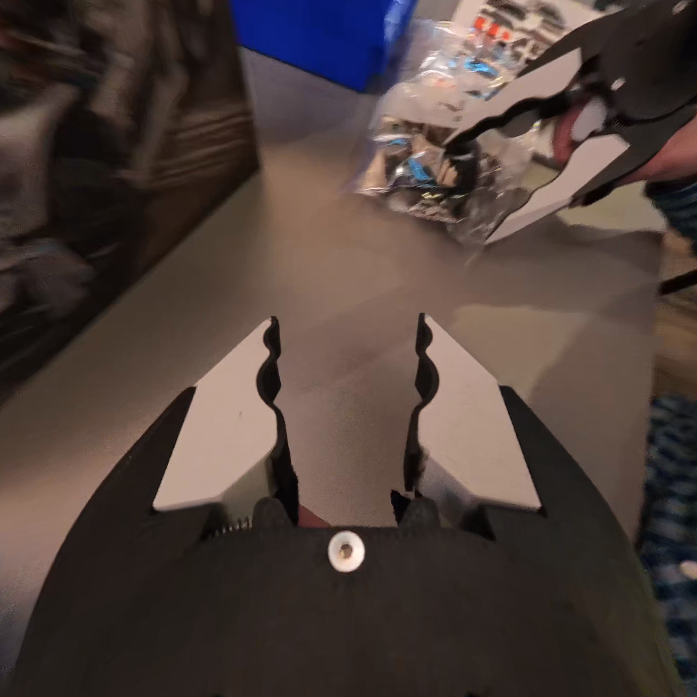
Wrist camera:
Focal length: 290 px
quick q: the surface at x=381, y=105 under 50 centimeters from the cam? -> yes
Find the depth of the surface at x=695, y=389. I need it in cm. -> Its depth is about 111 centimeters.
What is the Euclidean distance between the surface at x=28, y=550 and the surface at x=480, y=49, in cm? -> Roughly 66 centimeters in a straight line.
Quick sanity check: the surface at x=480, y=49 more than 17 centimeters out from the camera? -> yes
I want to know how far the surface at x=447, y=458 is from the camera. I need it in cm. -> 7 centimeters.
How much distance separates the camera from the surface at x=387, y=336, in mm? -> I'd say 270 millimeters.
